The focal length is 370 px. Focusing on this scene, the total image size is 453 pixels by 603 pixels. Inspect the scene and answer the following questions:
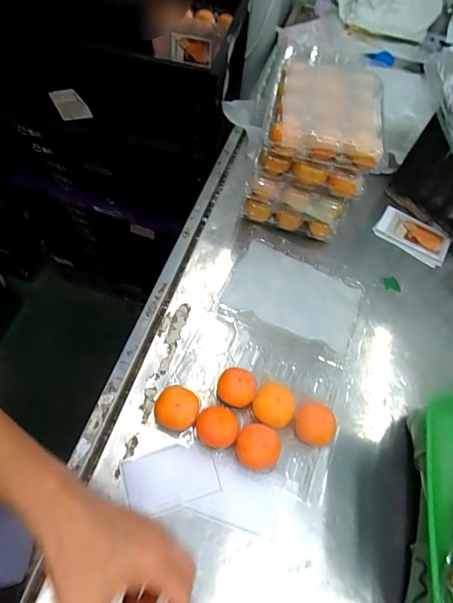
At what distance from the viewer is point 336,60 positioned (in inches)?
29.35

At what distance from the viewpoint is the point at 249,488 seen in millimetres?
428

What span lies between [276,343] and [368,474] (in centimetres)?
19.4

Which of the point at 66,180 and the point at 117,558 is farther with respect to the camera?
the point at 66,180

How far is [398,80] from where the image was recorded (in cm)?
75.9

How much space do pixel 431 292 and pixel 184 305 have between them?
51.1 cm

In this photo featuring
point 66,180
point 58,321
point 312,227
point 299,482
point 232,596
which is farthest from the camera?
point 58,321

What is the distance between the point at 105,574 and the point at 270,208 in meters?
0.521

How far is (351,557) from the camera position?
16.01 inches

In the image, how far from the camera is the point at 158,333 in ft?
1.677

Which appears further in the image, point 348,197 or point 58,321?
point 58,321

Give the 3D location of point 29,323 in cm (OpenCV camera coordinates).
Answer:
(-76.5, 8.6, 142.1)

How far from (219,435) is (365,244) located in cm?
50.7

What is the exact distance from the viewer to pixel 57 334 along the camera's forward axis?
1449mm

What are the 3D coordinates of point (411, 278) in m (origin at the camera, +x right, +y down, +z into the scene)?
(0.376, -0.048, 0.743)

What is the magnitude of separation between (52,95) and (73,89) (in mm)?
50

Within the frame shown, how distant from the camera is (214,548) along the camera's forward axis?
403mm

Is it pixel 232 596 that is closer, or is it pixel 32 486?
pixel 32 486

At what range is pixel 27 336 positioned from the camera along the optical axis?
4.656ft

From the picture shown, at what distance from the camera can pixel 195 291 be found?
555mm

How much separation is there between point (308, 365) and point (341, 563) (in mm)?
222

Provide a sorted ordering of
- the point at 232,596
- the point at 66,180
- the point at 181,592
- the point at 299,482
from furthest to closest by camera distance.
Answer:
the point at 66,180, the point at 299,482, the point at 232,596, the point at 181,592

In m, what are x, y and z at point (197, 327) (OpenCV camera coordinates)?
(-0.041, 0.038, 0.526)
